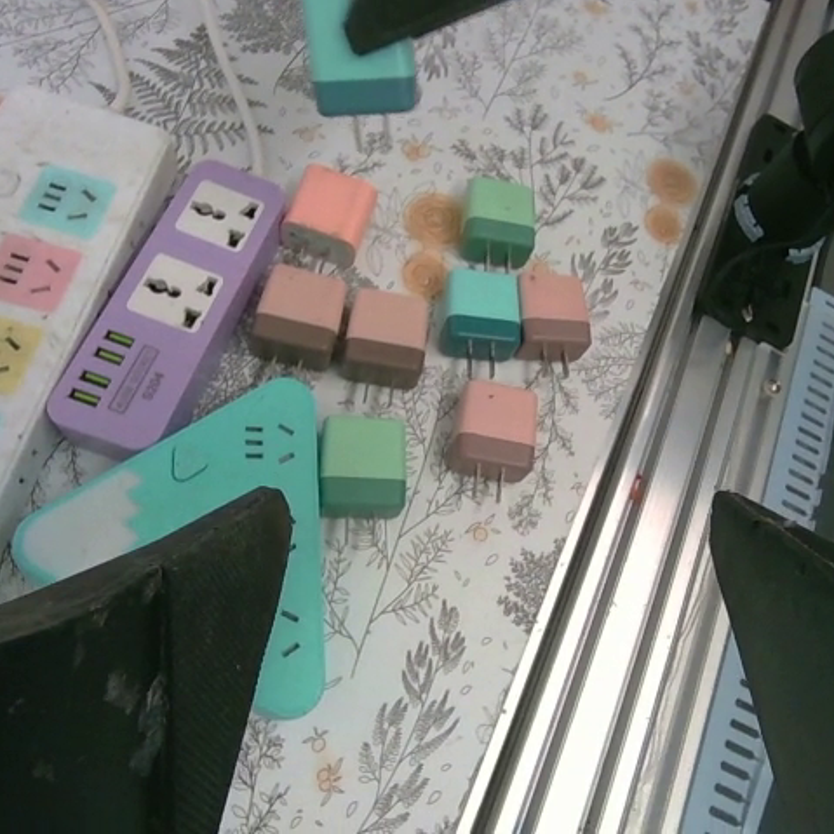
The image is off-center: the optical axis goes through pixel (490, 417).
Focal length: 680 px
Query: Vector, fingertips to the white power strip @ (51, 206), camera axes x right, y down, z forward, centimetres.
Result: -21.2, -12.0, 17.3
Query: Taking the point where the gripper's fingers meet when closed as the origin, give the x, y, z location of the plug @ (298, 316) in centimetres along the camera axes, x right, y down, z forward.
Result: -9.8, -7.0, 19.2
